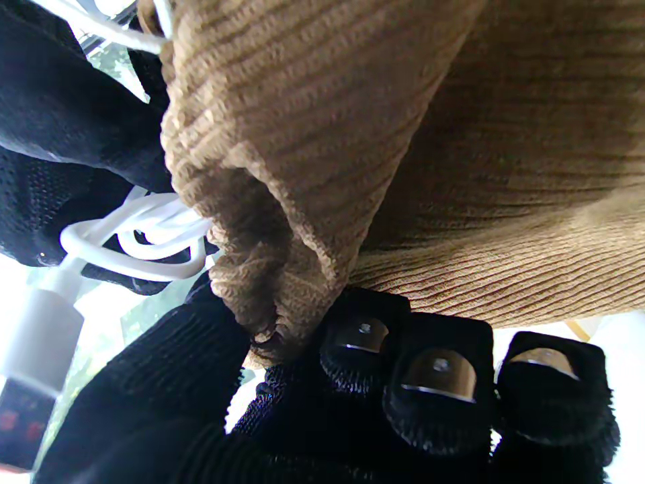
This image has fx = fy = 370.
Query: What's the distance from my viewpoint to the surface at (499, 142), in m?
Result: approximately 0.109 m
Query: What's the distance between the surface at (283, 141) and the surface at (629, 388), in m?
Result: approximately 0.474 m
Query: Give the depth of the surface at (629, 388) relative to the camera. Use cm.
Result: approximately 36.6 cm
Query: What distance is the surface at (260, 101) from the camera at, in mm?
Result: approximately 78 mm
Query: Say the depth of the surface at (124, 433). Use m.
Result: approximately 0.072 m
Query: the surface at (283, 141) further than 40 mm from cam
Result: yep
